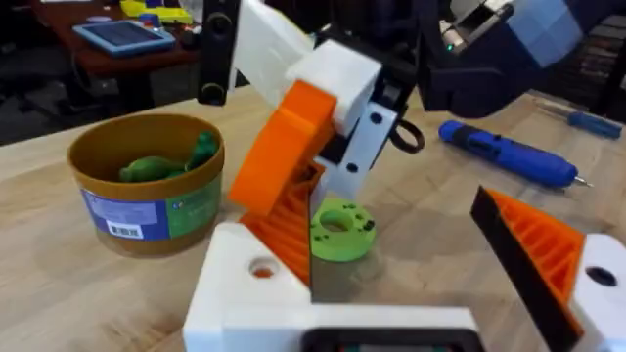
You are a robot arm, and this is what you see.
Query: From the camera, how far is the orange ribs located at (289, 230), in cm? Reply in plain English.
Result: The orange ribs located at (289, 230) has a depth from the camera of 10.6cm.
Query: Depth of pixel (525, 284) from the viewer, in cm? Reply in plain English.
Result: In this image, the depth of pixel (525, 284) is roughly 10.5cm.
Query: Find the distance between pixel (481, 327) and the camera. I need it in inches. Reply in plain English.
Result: Along the camera's viewing axis, pixel (481, 327) is 12.3in out.
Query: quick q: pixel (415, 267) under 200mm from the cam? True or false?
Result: false
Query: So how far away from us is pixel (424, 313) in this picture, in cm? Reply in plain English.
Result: The estimated depth of pixel (424, 313) from the camera is 7.0cm.
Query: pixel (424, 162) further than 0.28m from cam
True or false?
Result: true
